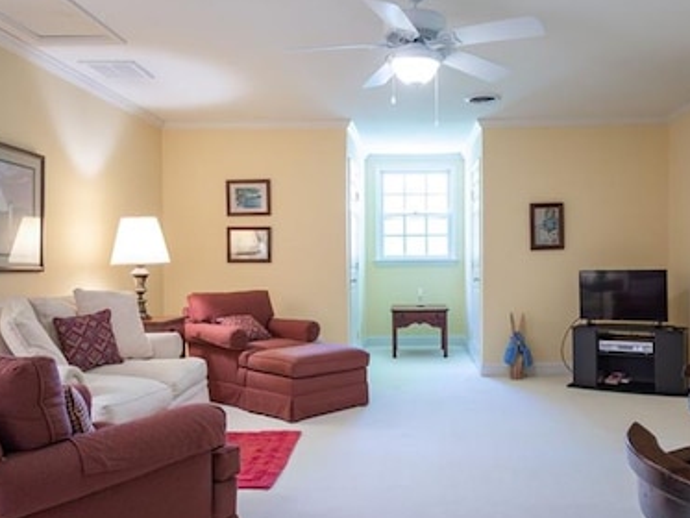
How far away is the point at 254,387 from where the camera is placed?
181 inches

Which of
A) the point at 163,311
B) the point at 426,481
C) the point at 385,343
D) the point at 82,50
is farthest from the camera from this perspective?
the point at 385,343

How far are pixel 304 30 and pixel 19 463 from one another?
2.71 meters

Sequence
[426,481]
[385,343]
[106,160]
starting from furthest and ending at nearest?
[385,343] → [106,160] → [426,481]

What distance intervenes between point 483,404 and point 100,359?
9.02 feet

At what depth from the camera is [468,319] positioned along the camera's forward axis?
285 inches

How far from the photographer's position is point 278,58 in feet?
13.3

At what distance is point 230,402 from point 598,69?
374 centimetres

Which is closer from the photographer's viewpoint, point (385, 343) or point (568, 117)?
point (568, 117)

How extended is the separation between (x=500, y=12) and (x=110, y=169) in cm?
340

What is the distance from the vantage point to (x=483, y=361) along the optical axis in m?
5.83

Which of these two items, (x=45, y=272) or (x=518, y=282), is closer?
(x=45, y=272)

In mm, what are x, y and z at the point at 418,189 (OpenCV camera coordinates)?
(982, -906, 7775)

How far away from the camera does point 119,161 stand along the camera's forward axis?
5.25 m

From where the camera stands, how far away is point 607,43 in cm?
365

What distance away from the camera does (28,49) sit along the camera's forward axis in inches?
158

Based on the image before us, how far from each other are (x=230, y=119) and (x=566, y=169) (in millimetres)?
3298

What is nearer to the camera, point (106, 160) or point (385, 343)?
point (106, 160)

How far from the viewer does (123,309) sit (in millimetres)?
4214

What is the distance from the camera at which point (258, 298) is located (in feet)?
18.0

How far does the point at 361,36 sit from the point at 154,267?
3.32m

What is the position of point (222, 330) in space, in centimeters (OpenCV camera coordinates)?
(-93, 55, 479)

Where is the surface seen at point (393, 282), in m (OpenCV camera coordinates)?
(0.64, 0.30, 7.76)
